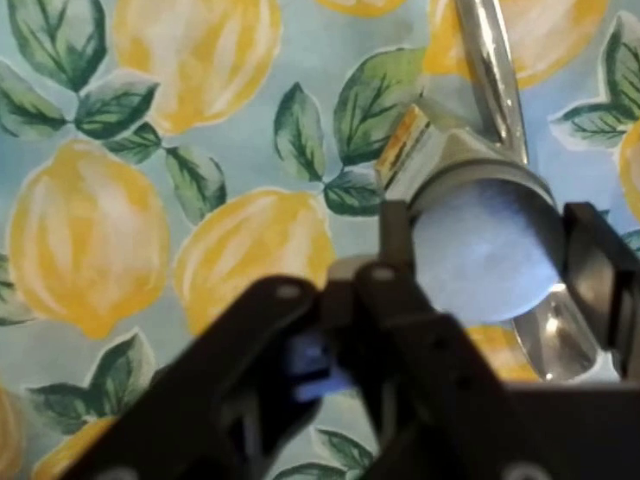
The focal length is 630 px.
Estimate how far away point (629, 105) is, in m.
0.281
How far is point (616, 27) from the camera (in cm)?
27.2
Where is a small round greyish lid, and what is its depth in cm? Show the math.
Pixel: (486, 235)
Endpoints: (483, 179), (495, 321)
Span in the image = sqrt((495 - 483)^2 + (321 - 179)^2) = 143 px
Physical span: about 4.0 cm
Depth = focal length * physical span / span in the image = 630 * 4.0 / 143 = 17.6 cm
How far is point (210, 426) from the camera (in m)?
0.086
